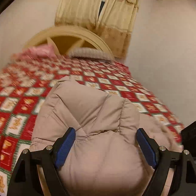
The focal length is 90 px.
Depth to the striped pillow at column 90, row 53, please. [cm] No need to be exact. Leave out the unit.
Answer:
113
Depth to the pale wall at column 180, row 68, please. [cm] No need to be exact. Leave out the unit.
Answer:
86
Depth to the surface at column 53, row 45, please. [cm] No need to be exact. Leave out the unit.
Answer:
119
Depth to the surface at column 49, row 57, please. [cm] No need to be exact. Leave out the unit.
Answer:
96
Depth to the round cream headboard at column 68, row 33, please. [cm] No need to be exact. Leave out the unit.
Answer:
115
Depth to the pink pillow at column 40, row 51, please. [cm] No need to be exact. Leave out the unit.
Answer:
87
